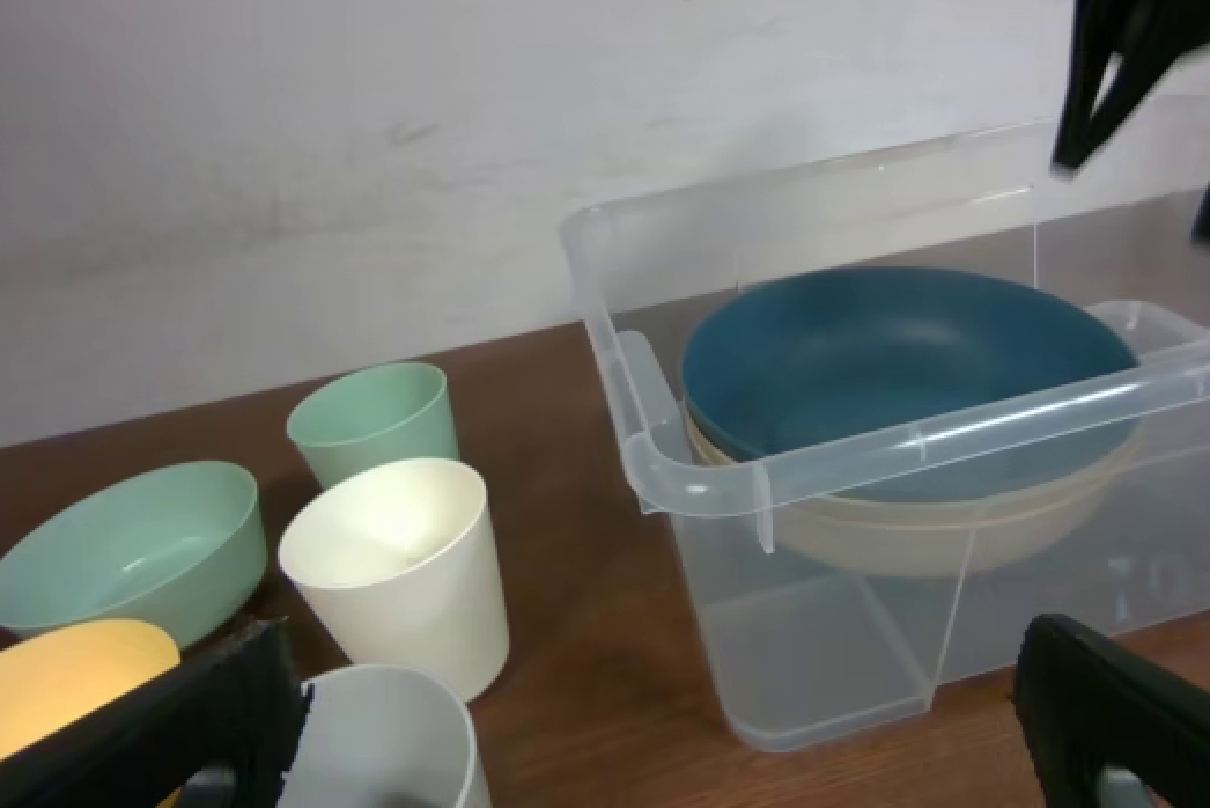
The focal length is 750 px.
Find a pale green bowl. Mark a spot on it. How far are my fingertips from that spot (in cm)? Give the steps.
Where the fingertips would meet: pixel (658, 659), depth ~ 9.5 cm
Pale green bowl: pixel (151, 554), depth ~ 41.5 cm
Forward = object depth - fingertip depth = 41.5 - 9.5 = 32.0 cm
Right of the fingertips ~ -28.6 cm
Down from the fingertips ~ 5.6 cm
Straight-line distance = sqrt(forward**2 + right**2 + down**2) = sqrt(32.0**2 + (-28.6)**2 + 5.6**2) = 43.3 cm
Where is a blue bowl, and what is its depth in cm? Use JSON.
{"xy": [861, 348], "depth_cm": 42.7}
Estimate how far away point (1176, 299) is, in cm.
48.2
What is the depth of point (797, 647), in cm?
24.0
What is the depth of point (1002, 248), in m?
0.472
